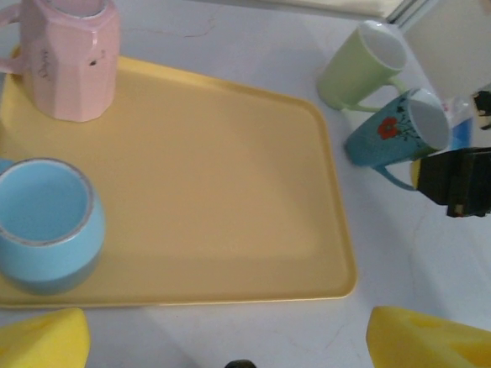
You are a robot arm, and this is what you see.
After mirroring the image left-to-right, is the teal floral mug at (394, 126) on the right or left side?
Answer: left
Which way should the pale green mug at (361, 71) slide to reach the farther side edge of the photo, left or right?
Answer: left
